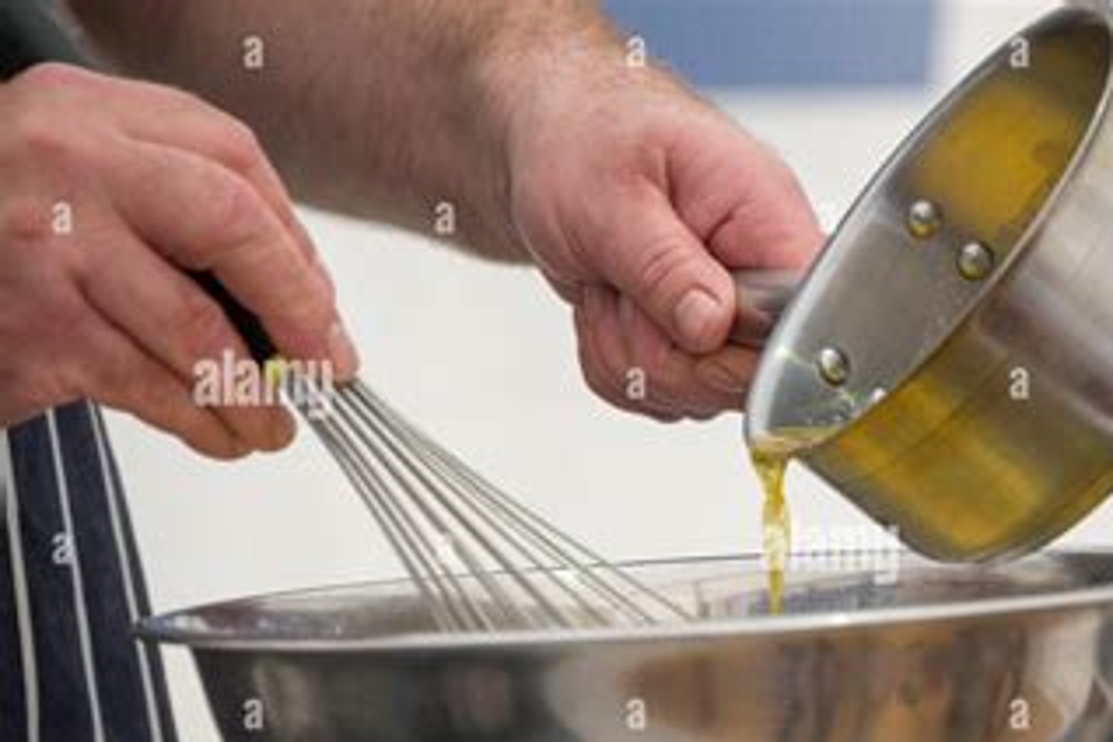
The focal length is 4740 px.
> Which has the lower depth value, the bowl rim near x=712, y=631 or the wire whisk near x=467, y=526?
the bowl rim
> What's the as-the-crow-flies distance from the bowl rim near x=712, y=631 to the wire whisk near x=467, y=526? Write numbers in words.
twenty-five centimetres
